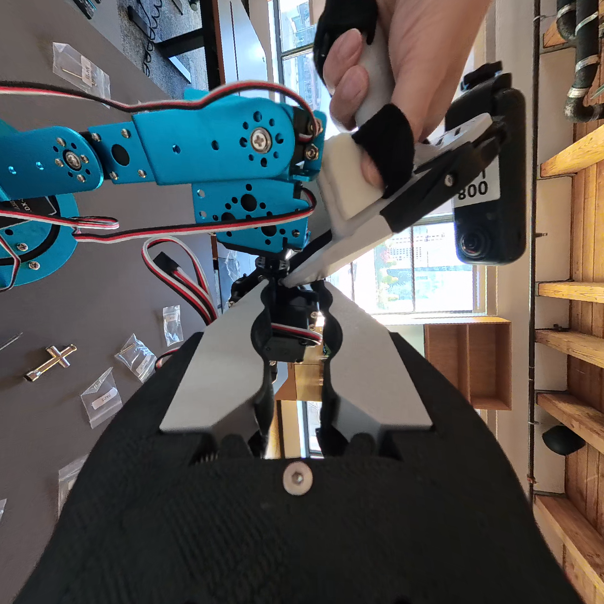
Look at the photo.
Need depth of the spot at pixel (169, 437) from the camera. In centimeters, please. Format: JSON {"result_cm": 6.1}
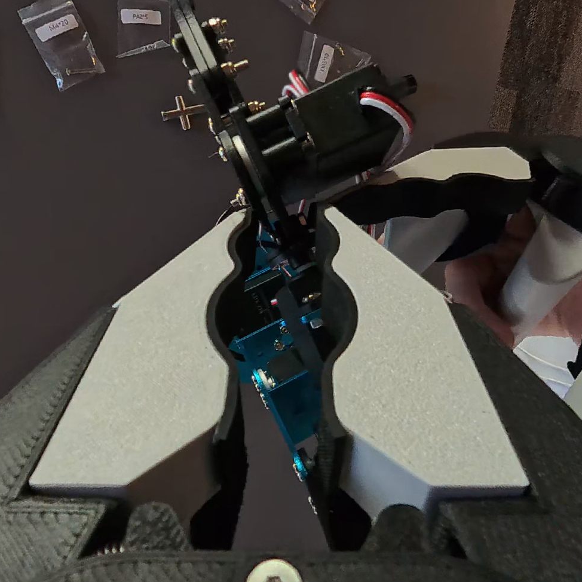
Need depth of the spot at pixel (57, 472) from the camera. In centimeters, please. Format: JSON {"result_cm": 6.8}
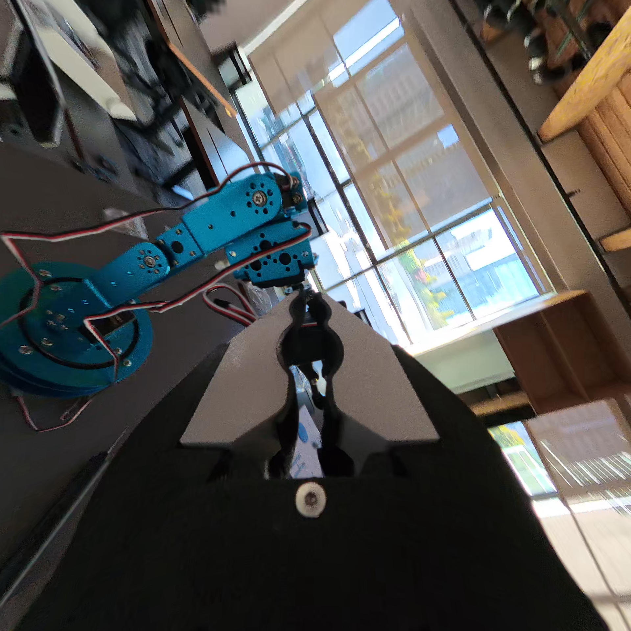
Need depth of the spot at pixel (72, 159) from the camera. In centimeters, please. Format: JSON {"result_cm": 79.7}
